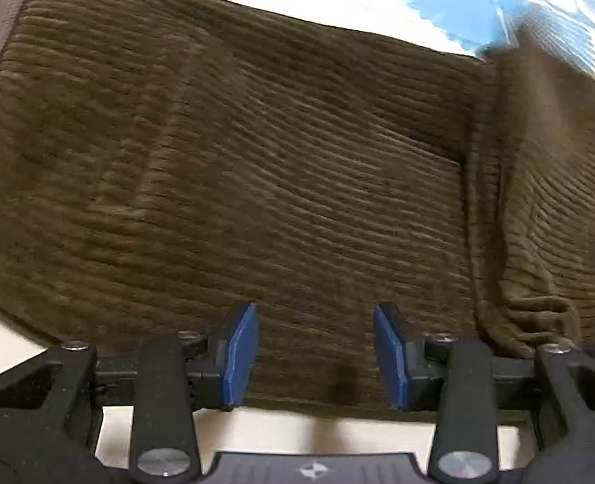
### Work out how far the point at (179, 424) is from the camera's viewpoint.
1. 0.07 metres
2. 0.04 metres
1

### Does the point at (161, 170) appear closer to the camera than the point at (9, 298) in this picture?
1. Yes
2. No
2

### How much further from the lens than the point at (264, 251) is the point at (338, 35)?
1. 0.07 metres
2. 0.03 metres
1

